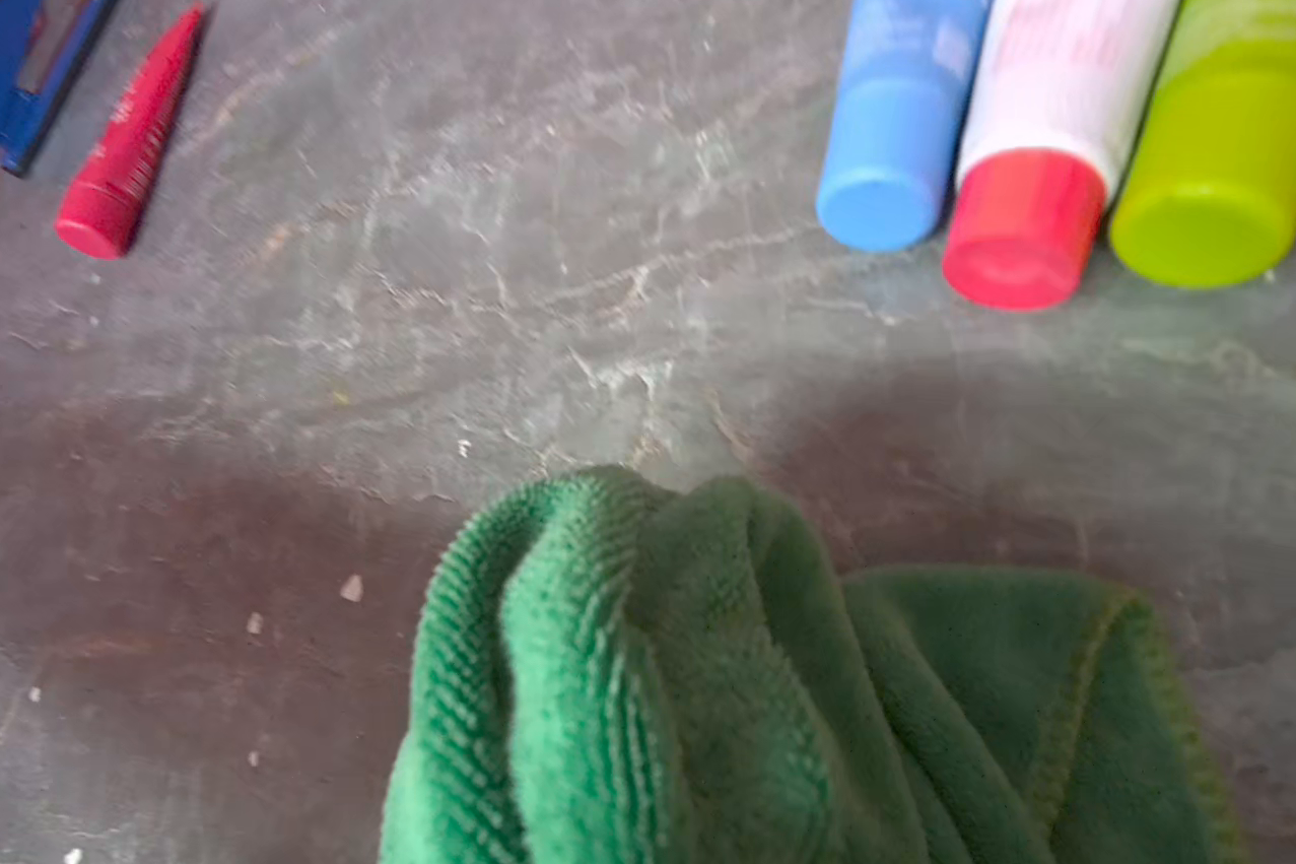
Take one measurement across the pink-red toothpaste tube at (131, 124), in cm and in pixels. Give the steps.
True size ≈ 12.9 cm
Opposite edges: (85, 253), (163, 36)
Apparent size = sqrt((163 - 85)^2 + (253 - 36)^2) = 231 px
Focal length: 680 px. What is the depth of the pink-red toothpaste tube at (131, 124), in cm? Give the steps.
Distance = focal length * true size / apparent size = 680 * 12.9 / 231 = 38.0 cm
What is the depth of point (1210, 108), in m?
0.125
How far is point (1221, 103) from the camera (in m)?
0.124
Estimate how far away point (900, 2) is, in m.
0.165
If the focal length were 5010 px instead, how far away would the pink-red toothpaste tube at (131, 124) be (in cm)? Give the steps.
Distance = focal length * true size / apparent size = 5010 * 12.9 / 231 = 279.8 cm
